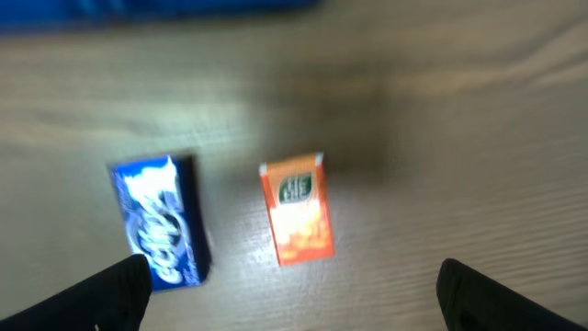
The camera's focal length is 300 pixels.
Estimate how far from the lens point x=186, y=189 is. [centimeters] ~18.9 centimeters
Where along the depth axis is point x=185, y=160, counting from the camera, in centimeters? ~19.4 centimeters
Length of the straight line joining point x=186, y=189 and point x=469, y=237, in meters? ~0.208 meters
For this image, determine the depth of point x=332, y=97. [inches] ~7.8 inches
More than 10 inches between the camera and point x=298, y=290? nope
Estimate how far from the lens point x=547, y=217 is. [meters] ~0.228 meters
